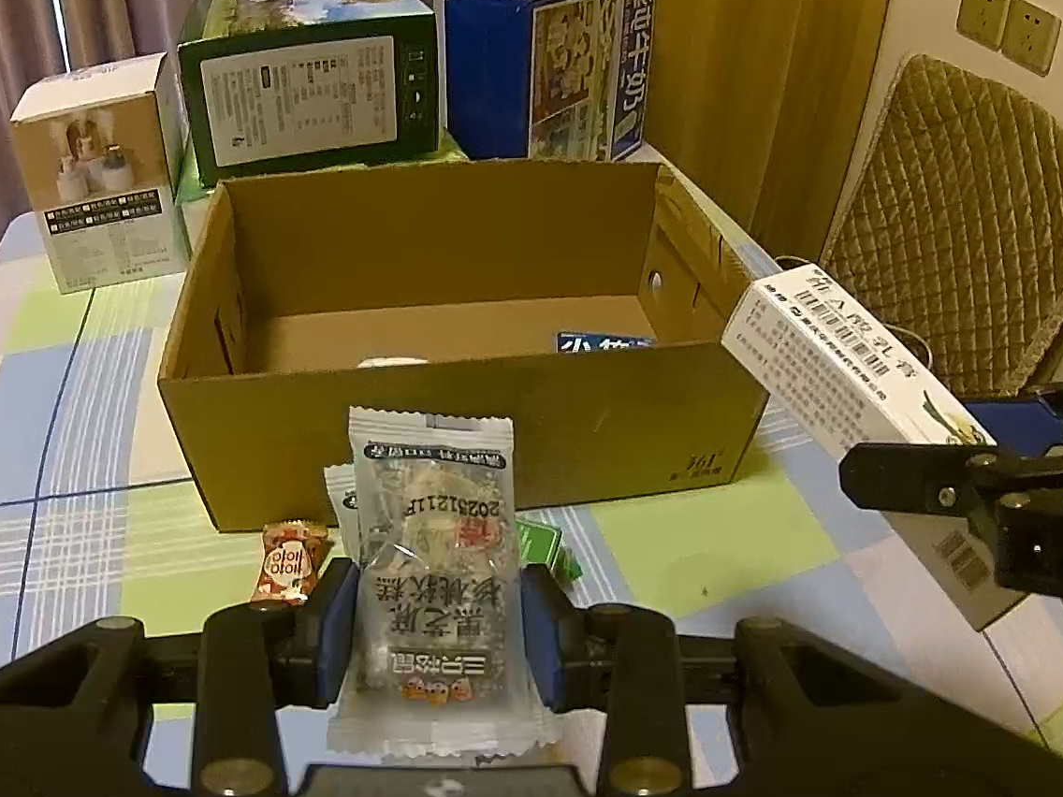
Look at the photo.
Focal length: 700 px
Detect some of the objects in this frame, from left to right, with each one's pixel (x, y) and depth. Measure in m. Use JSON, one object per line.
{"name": "white product box", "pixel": [97, 148], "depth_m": 0.513}
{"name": "red candy packet", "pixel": [295, 553], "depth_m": 0.388}
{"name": "open brown cardboard box", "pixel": [587, 307], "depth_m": 0.576}
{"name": "white product box", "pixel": [850, 382], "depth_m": 0.177}

